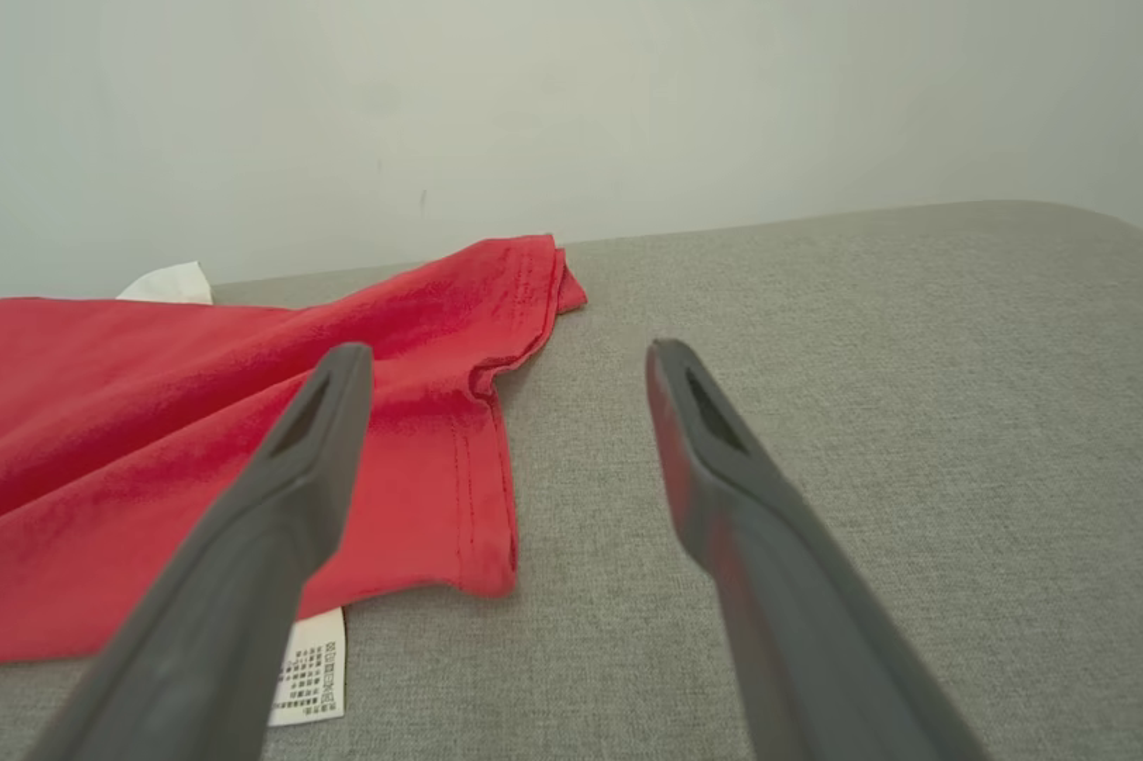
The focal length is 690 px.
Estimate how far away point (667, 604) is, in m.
0.21
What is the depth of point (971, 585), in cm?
20.6
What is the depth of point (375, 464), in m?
0.28
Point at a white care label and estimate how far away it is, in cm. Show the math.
Location: (310, 687)
Endpoints: (306, 619), (306, 722)
Span in the image = 722 - 619 = 103 px
Real span ~ 3.0 cm
Depth = focal length * real span / span in the image = 690 * 3.0 / 103 = 20.1 cm
